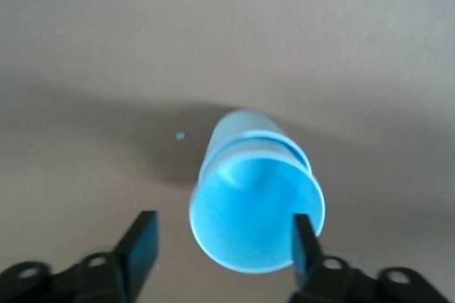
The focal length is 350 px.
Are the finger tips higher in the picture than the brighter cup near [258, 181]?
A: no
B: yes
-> A: no
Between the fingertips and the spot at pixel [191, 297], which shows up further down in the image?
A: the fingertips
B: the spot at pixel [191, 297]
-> B: the spot at pixel [191, 297]
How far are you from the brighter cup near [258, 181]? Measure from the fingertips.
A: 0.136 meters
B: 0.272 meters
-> A: 0.136 meters
